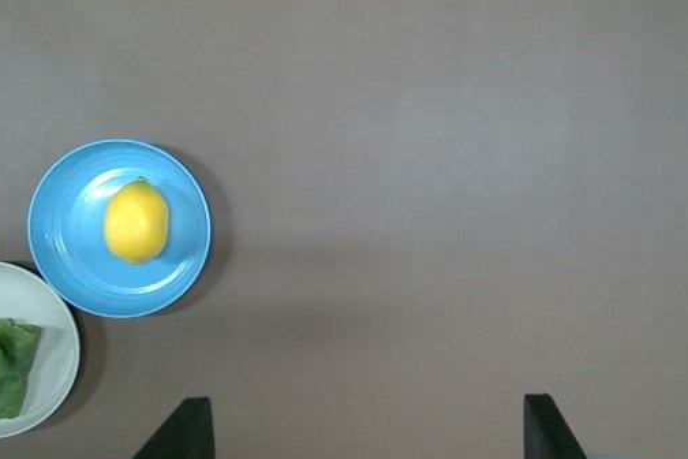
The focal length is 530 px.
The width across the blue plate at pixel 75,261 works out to 19.8 cm.
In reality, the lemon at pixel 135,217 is 7.4 cm wide.
